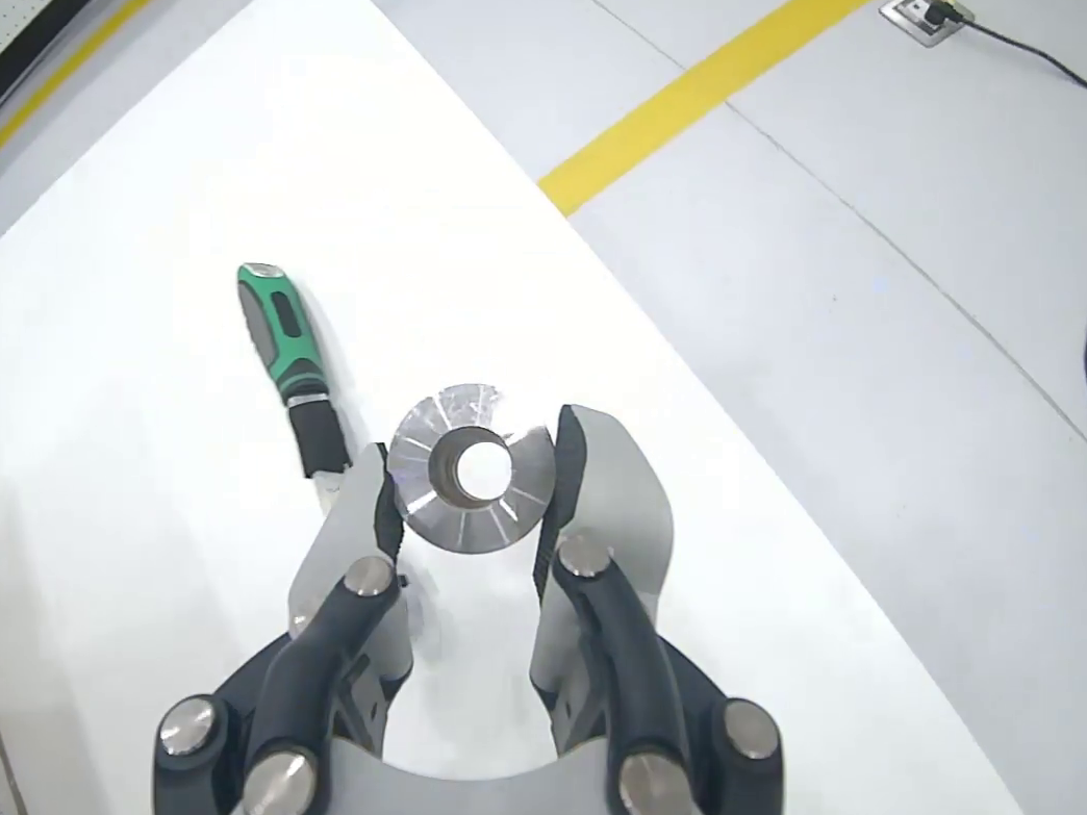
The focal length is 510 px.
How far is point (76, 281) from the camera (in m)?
0.320
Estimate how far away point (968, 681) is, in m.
0.585
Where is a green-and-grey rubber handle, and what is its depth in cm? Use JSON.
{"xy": [272, 305], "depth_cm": 23.7}
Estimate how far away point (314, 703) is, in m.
0.068
